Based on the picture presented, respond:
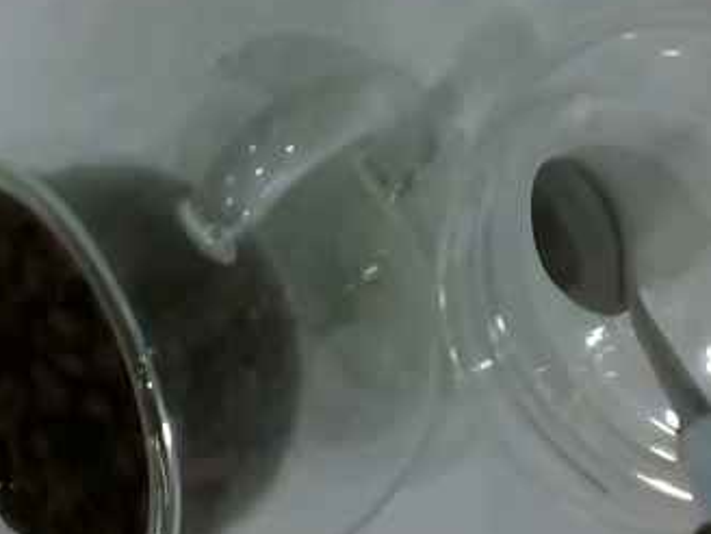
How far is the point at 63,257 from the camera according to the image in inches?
8.79

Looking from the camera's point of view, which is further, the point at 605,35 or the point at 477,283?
the point at 477,283

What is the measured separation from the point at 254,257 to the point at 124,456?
0.138 feet

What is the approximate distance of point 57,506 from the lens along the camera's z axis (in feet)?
0.800

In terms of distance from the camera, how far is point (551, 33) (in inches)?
9.01

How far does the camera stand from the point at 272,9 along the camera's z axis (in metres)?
0.273

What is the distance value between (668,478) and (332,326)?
69 millimetres

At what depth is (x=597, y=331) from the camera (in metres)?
0.237

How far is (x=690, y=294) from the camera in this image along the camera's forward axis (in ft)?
0.731

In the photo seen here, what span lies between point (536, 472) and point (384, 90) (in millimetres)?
80

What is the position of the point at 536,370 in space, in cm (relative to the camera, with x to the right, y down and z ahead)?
(3.4, 1.9, 24.9)

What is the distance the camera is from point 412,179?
0.257m

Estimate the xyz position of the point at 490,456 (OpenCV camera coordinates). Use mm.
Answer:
(27, 38, 263)

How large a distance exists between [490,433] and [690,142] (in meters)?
0.075

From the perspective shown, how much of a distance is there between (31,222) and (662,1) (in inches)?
4.35

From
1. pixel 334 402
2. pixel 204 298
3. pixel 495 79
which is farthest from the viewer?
pixel 334 402

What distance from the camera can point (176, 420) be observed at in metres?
0.206

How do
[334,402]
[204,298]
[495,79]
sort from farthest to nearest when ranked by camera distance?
[334,402]
[495,79]
[204,298]

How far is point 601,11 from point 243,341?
8.2 centimetres

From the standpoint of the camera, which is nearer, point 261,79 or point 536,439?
point 536,439

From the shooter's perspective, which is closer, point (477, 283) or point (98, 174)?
point (98, 174)

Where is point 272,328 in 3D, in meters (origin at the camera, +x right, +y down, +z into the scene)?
(-0.015, 0.011, 0.234)

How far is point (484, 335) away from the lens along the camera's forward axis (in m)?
0.255
